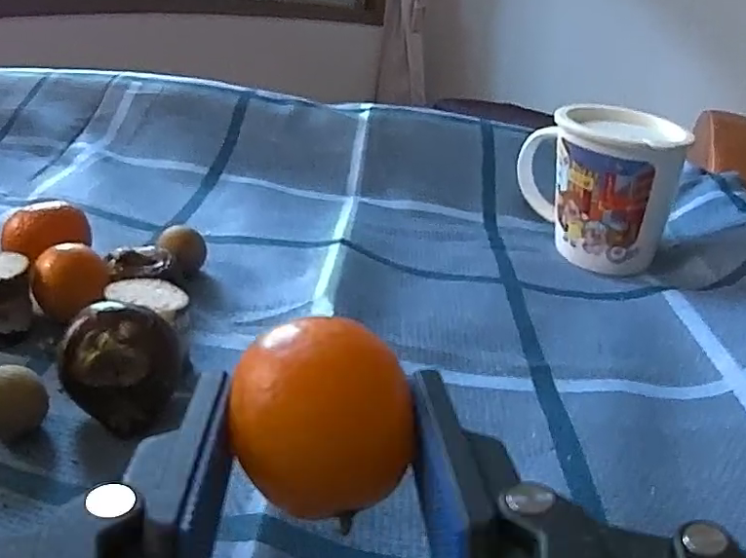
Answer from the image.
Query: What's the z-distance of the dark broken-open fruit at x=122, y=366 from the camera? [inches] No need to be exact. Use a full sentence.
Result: From where the picture was taken, the dark broken-open fruit at x=122, y=366 is about 7 inches away.
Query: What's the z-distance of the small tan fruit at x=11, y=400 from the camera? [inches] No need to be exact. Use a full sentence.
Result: From where the picture was taken, the small tan fruit at x=11, y=400 is about 7 inches away.
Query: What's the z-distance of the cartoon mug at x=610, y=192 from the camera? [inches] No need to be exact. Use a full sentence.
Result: From where the picture was taken, the cartoon mug at x=610, y=192 is about 13 inches away.
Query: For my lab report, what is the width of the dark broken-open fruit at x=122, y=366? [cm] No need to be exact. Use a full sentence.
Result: In reality, the dark broken-open fruit at x=122, y=366 is 4 centimeters wide.
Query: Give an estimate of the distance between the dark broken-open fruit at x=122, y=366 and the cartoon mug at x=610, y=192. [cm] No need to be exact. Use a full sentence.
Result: The dark broken-open fruit at x=122, y=366 and the cartoon mug at x=610, y=192 are 30 centimeters apart.
